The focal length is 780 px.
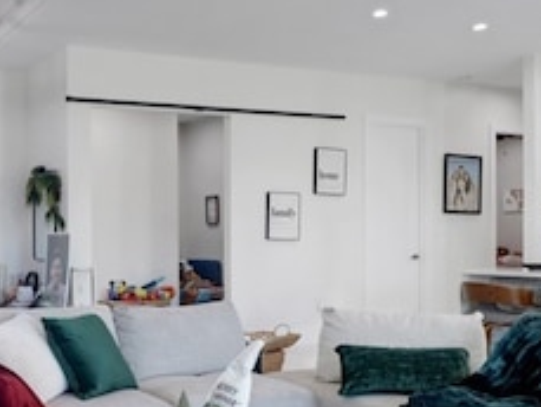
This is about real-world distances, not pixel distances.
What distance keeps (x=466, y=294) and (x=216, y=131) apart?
3923 mm

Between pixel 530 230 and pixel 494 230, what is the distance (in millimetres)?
1394

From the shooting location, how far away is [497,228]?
33.8 feet

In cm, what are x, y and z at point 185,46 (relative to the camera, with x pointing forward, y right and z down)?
(701, -76, -135)

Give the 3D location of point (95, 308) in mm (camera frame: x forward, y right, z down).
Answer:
(4242, -962, 581)

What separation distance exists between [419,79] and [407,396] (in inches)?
218

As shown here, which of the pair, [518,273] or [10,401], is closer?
[10,401]

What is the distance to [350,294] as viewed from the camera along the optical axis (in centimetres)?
842

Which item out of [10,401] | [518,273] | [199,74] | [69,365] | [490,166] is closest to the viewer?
[10,401]

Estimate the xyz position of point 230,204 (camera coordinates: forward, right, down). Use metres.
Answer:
(7.60, -0.40, 0.02)

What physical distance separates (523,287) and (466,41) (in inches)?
90.1

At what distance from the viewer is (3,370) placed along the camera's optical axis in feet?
10.9

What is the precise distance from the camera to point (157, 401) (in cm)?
363

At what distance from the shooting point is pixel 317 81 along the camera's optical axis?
27.2 feet

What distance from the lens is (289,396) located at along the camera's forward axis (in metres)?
3.99

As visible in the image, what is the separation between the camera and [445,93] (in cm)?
923

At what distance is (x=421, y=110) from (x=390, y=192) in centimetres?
95

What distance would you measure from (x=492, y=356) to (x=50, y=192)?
4.18 metres

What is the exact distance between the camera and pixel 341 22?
21.6 ft

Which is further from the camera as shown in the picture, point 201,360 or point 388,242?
point 388,242

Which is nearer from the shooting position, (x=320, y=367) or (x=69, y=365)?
(x=69, y=365)

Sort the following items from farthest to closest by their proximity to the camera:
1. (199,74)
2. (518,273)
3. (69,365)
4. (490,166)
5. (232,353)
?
1. (490,166)
2. (199,74)
3. (518,273)
4. (232,353)
5. (69,365)

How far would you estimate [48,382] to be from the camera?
3531mm
